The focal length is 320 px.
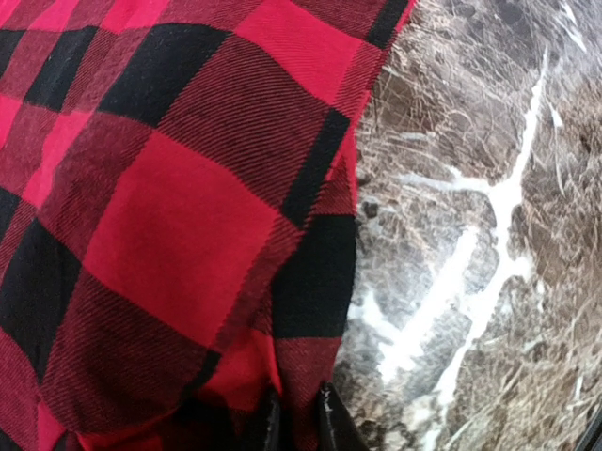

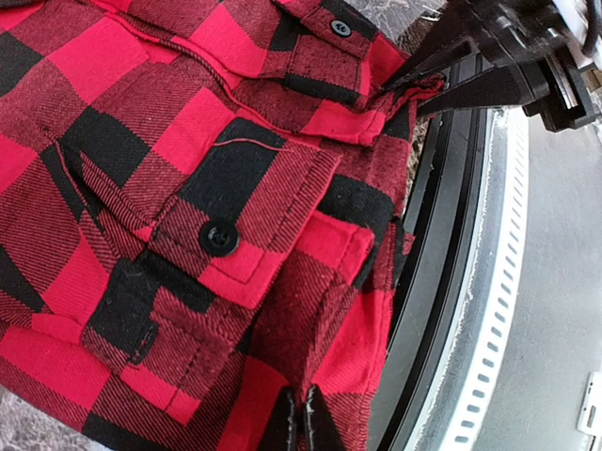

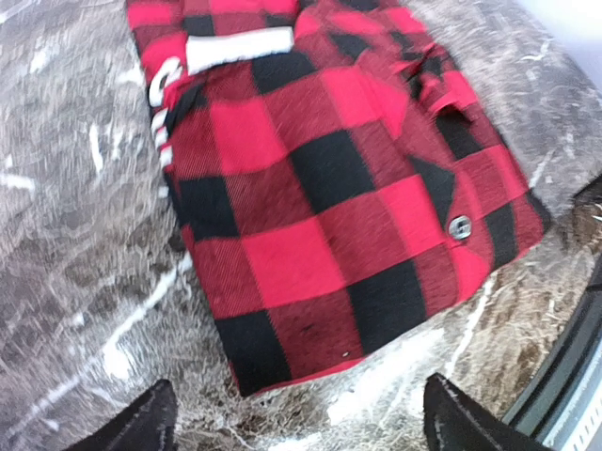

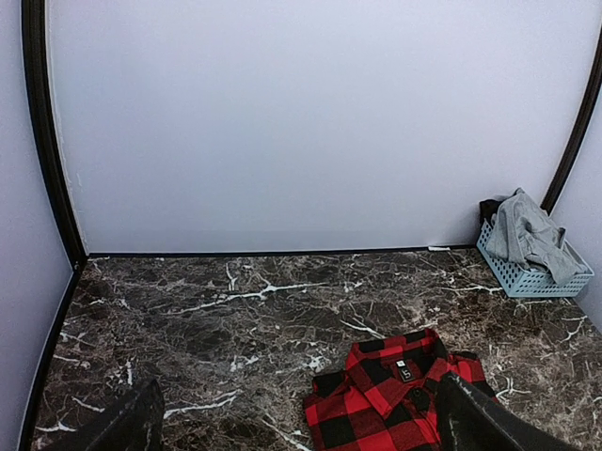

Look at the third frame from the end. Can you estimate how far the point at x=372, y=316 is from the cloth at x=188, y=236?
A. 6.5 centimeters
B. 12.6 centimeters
A
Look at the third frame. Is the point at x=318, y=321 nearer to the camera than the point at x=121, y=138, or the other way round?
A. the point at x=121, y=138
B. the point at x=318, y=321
B
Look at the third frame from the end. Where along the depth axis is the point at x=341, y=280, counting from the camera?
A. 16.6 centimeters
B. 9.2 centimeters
B
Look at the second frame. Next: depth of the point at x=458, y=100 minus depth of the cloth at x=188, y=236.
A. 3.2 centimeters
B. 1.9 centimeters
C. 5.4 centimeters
C
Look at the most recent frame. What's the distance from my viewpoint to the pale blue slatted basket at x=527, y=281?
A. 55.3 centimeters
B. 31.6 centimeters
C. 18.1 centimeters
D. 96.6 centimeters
A
